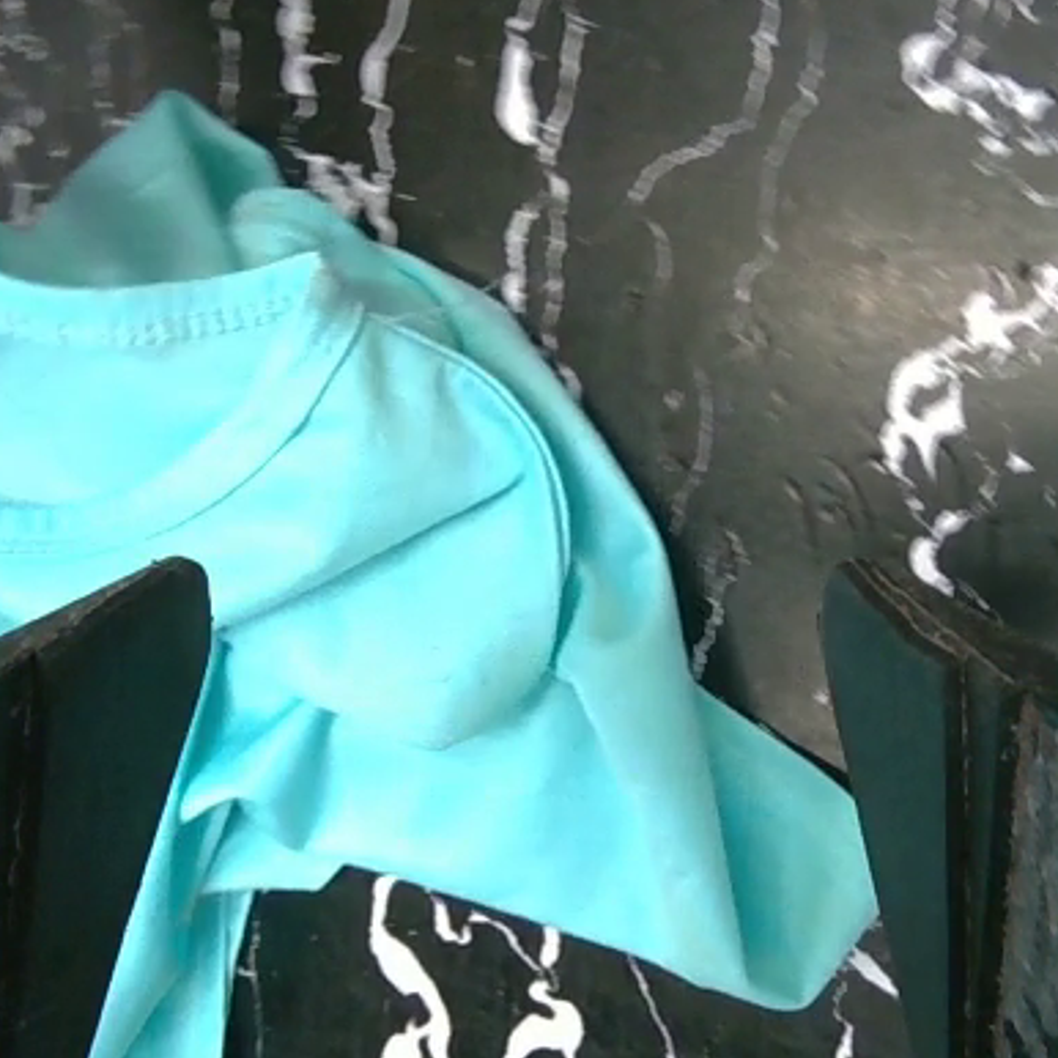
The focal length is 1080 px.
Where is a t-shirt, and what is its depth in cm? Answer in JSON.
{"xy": [108, 500], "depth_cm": 24.3}
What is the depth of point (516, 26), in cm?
27.0
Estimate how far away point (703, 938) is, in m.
0.24
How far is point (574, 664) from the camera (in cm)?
24.7
